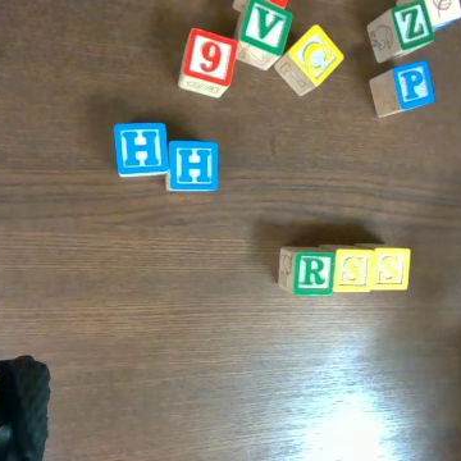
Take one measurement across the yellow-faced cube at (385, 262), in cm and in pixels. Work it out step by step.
Actual size ≈ 3.1 cm
Opposite edges: (385, 247), (385, 290)
Apparent size = 290 - 247 = 43 px
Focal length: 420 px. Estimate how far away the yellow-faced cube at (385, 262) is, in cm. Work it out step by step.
Distance = focal length * actual size / apparent size = 420 * 3.1 / 43 = 30.3 cm
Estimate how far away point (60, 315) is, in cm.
27.4
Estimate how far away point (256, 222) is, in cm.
30.7
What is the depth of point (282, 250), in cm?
30.8
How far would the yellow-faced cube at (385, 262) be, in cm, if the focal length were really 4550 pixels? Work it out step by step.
Distance = focal length * actual size / apparent size = 4550 * 3.1 / 43 = 328.0 cm
